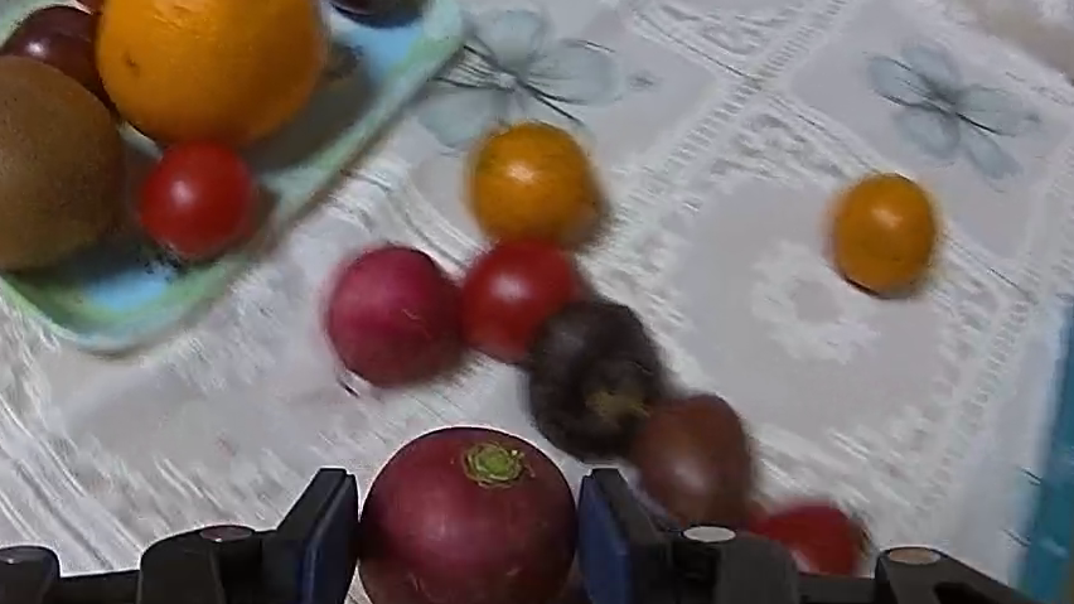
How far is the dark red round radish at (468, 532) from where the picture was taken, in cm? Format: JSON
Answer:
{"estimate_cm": 13.9}
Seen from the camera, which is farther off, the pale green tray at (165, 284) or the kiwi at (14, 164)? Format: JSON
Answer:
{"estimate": "pale green tray"}
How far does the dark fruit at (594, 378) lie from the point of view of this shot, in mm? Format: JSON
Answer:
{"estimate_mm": 232}
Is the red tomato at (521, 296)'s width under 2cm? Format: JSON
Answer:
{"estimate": false}
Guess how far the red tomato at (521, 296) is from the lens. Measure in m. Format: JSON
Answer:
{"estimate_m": 0.245}
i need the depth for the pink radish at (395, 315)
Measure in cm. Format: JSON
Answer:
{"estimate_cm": 23.3}
